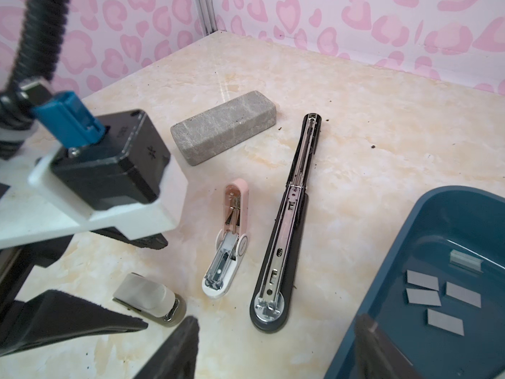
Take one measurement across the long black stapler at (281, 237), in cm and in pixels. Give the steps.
True size ≈ 26.6 cm
Endpoints: (265, 332), (302, 121)
Size in pixels = sqrt((302 - 265)^2 + (332 - 121)^2) = 214 px
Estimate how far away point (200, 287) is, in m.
0.249
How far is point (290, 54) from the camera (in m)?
0.579
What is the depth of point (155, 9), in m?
0.639
